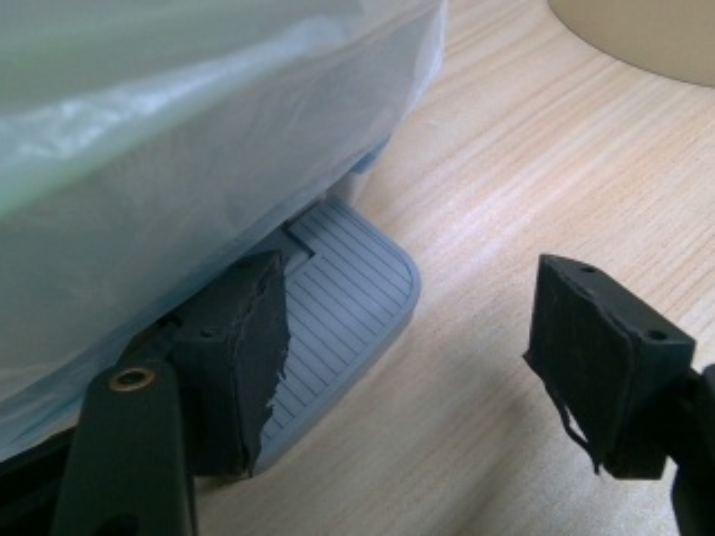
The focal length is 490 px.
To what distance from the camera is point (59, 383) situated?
8.0 cm

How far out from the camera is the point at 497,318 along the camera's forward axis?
0.406 ft

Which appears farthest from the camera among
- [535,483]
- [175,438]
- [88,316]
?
[535,483]

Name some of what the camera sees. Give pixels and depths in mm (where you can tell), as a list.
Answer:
- grey ribbed pedal (354, 300): 116 mm
- white bag (121, 146)

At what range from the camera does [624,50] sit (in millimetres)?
183

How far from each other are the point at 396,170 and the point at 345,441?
0.084 metres

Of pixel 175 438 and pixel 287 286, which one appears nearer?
pixel 175 438

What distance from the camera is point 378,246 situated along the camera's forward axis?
12.2 cm

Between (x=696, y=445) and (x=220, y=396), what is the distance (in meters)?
0.063

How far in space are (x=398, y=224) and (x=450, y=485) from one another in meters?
0.071

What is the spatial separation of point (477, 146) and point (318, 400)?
100mm

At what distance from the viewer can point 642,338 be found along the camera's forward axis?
0.065m

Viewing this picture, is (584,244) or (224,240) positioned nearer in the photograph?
(224,240)

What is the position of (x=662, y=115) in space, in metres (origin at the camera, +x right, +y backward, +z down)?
(0.108, -0.168, -0.054)

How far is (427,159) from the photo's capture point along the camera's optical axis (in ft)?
0.511

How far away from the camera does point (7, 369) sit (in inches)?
2.85

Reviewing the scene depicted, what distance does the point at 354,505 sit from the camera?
0.100 meters

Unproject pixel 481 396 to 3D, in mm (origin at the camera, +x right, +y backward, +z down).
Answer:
(29, -113, 30)
